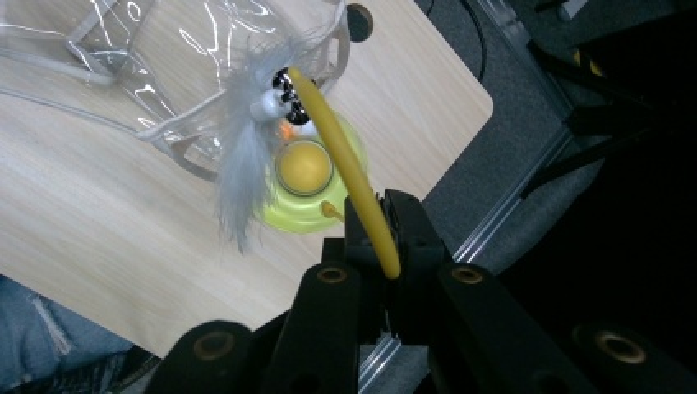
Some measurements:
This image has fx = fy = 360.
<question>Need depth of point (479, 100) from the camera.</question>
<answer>55.7 centimetres.</answer>
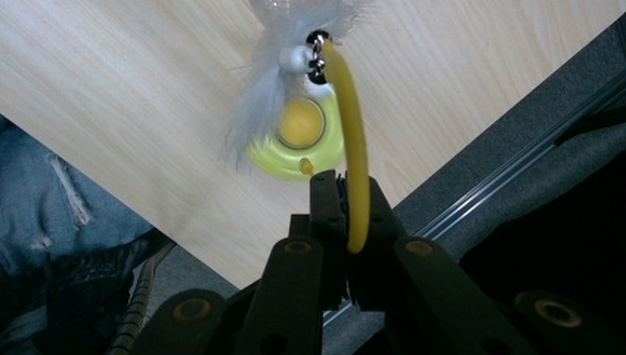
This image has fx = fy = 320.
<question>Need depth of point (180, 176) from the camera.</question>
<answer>35.9 centimetres.</answer>
